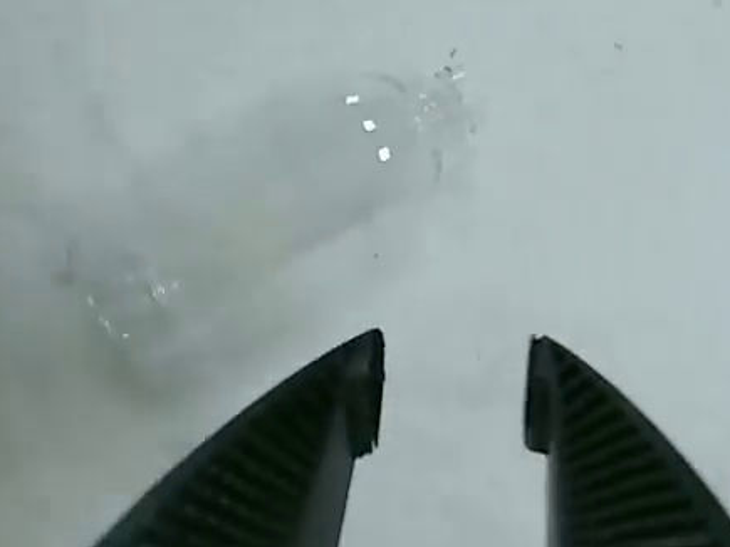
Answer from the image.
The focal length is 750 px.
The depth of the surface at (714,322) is 22.8 centimetres.
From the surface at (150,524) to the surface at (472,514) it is 16.2 centimetres.
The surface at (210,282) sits 23.8 centimetres from the camera.
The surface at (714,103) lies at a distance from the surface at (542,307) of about 8.3 centimetres.
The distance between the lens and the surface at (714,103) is 22.7 centimetres.
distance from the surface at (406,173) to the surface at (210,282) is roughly 6.9 centimetres
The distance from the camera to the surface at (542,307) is 23.3 centimetres.
